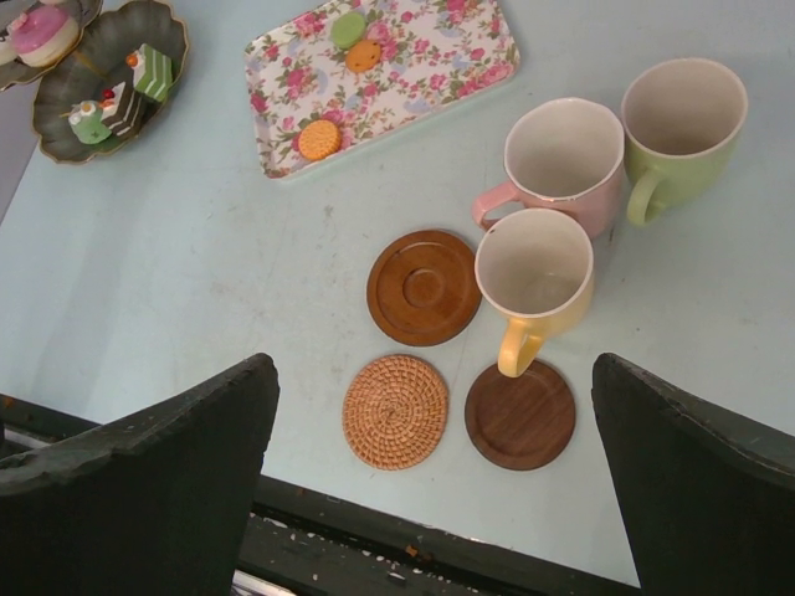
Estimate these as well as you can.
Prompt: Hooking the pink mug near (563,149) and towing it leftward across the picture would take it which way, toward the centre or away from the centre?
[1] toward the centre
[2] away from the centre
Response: 1

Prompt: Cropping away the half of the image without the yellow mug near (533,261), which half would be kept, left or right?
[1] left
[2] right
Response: 2

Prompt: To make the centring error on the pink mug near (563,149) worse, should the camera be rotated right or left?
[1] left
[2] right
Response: 1

